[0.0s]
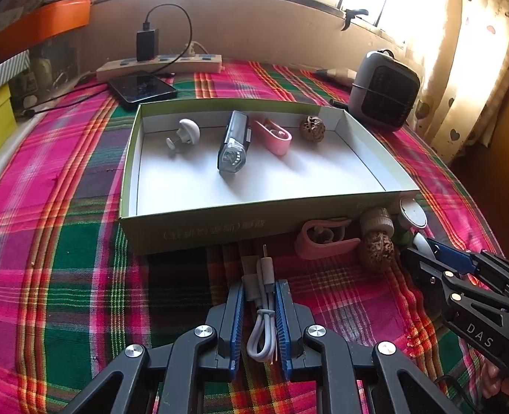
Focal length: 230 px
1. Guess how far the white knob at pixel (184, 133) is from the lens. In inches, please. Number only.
7.4
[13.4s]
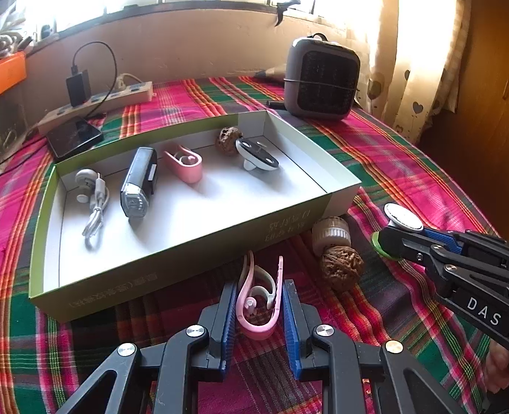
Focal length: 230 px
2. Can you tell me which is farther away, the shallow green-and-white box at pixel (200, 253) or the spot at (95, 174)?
spot at (95, 174)
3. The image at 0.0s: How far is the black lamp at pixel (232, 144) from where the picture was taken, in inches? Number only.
6.7
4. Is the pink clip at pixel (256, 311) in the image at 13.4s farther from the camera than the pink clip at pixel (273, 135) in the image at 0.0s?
No
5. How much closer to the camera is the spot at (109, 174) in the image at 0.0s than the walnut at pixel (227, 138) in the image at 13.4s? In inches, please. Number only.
1.8
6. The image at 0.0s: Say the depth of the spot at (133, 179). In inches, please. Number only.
5.7
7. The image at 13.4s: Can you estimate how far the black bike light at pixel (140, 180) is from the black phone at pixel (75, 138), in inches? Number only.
8.3
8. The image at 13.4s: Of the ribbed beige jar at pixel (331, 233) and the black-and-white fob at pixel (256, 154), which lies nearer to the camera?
ribbed beige jar
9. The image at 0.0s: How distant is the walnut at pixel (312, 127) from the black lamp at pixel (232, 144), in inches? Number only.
4.2
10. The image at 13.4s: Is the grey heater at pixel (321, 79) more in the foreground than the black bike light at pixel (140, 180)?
No
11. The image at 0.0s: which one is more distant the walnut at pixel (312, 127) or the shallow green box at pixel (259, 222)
walnut
